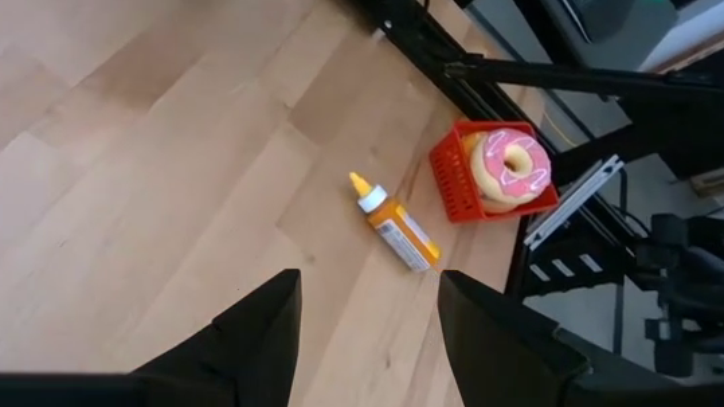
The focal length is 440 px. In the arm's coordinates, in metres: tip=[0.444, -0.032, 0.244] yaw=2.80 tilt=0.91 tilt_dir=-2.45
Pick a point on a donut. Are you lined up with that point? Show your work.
Donut: at (509, 167)
Going straight down, the gripper lands at: (151, 358)
Error right in the image ≈ 0.314 m
Error up in the image ≈ 0.199 m
Image right, in the arm's axes = (cos(yaw), sin(yaw)) = (cos(2.80), sin(2.80)) = (-0.942, 0.335)
Image up, in the arm's axes = (-sin(yaw), cos(yaw)) = (-0.335, -0.942)
Move = error right × image right + error up × image up = 0.314 × (-0.942, 0.335) + 0.199 × (-0.335, -0.942) = (-0.362, -0.082) m
Goal = tip + move = (0.444, -0.032) + (-0.362, -0.082) = (0.082, -0.114) m
Length of the move = √((-0.362)² + (-0.082)²) = 0.371 m
Lined up (within 0.02 m)? 0.371 ≥ 0.02, so no
